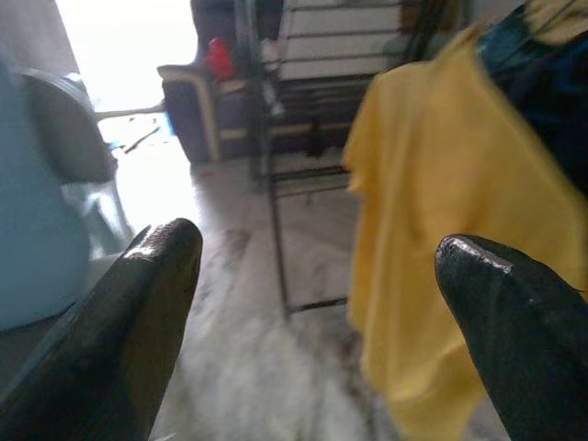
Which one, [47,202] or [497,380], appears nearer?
[497,380]

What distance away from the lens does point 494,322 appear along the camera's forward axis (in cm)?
7.5

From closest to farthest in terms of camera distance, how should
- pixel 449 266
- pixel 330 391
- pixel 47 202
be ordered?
pixel 449 266, pixel 47 202, pixel 330 391

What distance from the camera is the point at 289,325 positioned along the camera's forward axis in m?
0.983

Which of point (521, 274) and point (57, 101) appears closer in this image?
point (521, 274)

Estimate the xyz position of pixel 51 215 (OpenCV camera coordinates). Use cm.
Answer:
(-33.9, -0.4, 51.7)

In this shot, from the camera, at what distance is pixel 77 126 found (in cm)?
56.0

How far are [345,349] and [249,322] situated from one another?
0.264m

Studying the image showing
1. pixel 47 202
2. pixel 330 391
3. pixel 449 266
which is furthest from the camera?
pixel 330 391

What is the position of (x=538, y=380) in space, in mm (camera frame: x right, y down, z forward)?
(42, 28, 63)

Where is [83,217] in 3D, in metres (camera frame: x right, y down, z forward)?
(-0.319, -0.002, 0.559)

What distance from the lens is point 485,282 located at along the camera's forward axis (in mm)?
79

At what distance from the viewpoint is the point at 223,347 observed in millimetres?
937

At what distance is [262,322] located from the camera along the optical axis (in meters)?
0.997

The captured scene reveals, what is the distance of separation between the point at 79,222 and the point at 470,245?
583 millimetres

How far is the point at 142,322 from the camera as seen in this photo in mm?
65

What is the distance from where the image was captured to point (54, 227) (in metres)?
0.519

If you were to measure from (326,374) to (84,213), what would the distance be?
62.6cm

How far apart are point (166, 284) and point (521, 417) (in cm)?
7.2

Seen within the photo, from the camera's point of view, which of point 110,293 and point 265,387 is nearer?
point 110,293

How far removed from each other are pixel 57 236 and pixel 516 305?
591mm

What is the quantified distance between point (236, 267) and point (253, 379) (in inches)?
15.25

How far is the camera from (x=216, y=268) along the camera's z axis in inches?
46.14
